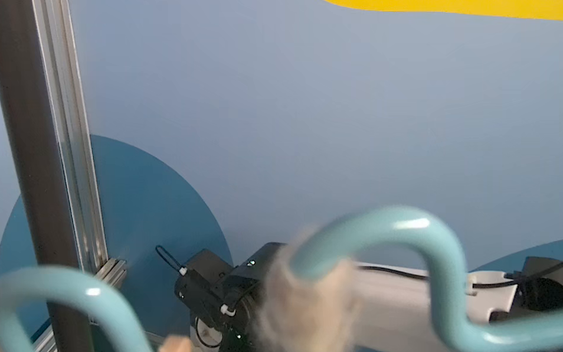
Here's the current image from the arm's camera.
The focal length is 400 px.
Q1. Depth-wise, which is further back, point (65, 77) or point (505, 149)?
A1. point (65, 77)

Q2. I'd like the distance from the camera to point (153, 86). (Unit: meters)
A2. 0.488m

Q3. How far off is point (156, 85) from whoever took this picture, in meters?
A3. 0.487m

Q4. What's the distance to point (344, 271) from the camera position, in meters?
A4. 0.073m

